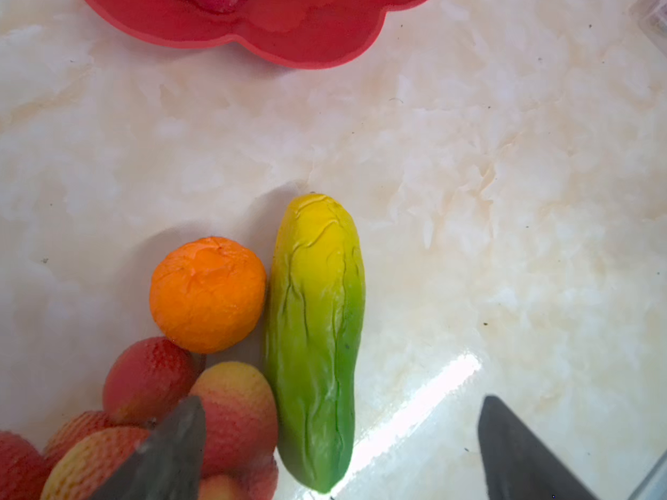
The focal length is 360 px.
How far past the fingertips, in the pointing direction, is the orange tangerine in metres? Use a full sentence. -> Ignoring sideways offset, the orange tangerine is ahead of the fingertips along the approach axis by 0.058 m.
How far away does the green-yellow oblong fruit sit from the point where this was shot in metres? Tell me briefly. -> The green-yellow oblong fruit sits 0.155 m from the camera.
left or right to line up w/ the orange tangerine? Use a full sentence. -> In the photo, the orange tangerine is found to the left of the gripper.
